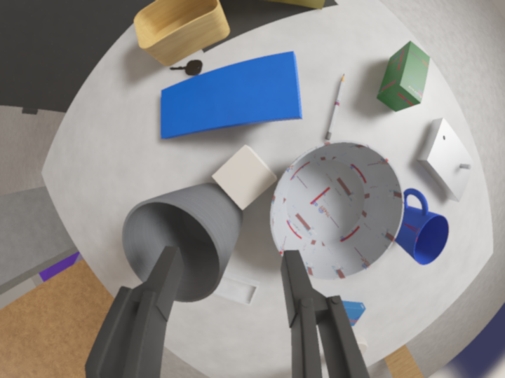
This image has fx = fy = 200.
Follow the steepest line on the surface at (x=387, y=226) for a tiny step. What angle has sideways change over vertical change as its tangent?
about 7°
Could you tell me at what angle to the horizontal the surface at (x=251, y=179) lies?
about 0°
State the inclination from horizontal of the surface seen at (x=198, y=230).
about 0°
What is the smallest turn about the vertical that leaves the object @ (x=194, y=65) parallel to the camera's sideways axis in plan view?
about 9°
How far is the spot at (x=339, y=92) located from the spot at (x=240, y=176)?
about 18.6 cm
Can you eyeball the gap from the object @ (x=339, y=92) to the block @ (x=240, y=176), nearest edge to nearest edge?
about 8.7 cm
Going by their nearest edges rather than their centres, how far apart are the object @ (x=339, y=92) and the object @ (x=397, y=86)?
about 5.7 cm
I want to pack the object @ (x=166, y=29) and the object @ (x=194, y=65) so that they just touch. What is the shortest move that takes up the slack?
about 0.4 cm
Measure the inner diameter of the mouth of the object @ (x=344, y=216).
about 15.6 cm
